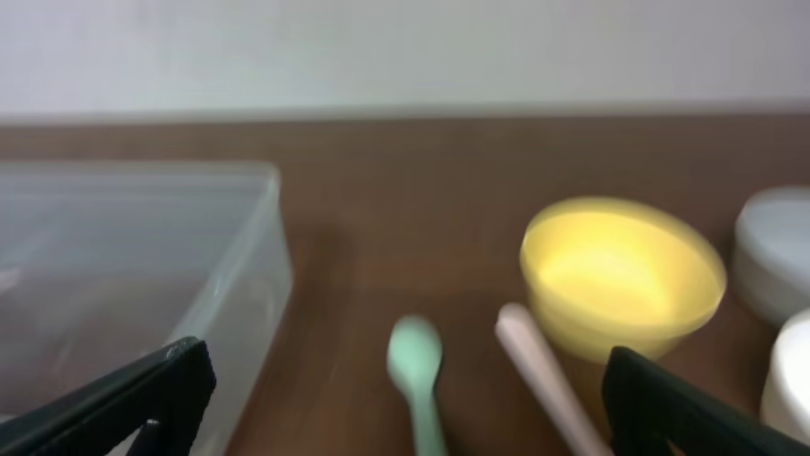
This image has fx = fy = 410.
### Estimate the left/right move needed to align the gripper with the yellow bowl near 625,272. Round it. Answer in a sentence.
Lining my fingers up with the yellow bowl near 625,272 takes a sideways move of 17 cm to the right.

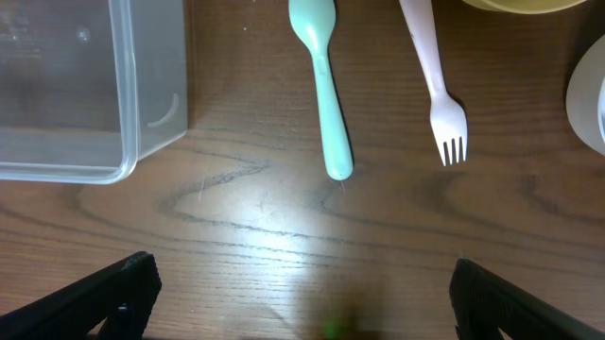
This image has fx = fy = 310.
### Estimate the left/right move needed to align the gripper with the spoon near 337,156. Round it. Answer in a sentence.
Lining my fingers up with the spoon near 337,156 takes a sideways move of 3 cm to the right.

